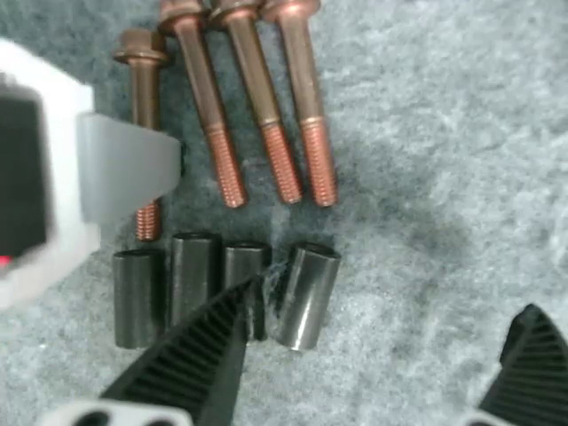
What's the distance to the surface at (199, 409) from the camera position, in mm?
79 mm

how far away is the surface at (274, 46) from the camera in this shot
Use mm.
145 mm

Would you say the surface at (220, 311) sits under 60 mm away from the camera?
no

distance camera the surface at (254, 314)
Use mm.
114 mm

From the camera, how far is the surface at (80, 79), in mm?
159 mm

